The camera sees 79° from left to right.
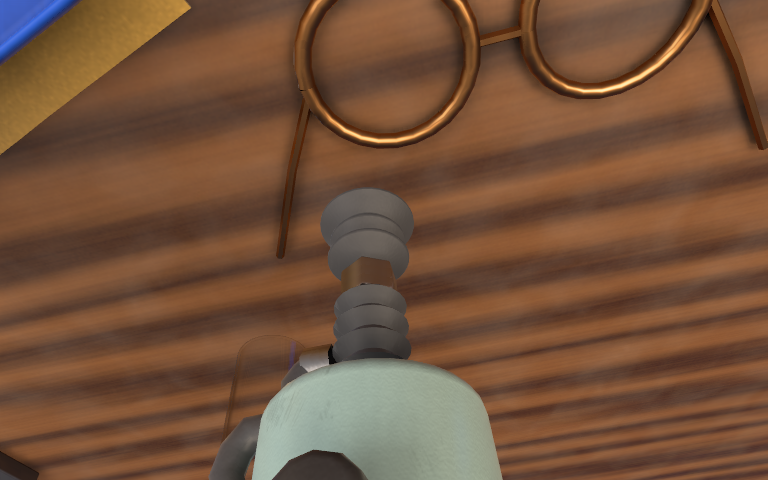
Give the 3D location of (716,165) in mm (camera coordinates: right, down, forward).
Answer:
(188, -42, 264)

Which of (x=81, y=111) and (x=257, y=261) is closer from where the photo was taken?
(x=81, y=111)

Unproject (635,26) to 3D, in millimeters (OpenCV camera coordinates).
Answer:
(113, -96, 210)

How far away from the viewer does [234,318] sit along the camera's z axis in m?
0.319

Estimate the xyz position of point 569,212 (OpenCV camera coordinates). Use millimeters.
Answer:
(111, -16, 279)

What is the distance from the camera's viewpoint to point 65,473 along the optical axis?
17.60 inches

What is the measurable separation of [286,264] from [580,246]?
0.187m

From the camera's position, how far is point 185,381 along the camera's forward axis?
0.363 metres

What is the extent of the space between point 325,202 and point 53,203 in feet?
0.470

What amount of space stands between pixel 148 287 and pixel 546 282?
260 mm

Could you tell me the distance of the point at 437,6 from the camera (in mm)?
198

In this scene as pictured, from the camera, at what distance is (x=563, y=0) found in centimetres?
20.0

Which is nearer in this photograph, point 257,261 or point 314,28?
point 314,28

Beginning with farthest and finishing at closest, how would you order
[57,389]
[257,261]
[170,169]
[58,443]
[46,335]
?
1. [58,443]
2. [57,389]
3. [46,335]
4. [257,261]
5. [170,169]

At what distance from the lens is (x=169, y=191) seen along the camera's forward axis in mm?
248

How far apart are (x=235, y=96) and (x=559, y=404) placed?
1.258 ft

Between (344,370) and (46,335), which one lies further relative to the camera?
(46,335)

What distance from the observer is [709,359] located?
0.399m

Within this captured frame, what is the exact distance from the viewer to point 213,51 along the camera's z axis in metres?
0.203

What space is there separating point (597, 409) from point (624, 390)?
35 mm

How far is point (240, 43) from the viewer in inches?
7.94

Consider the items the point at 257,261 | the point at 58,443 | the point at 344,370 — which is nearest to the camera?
the point at 344,370
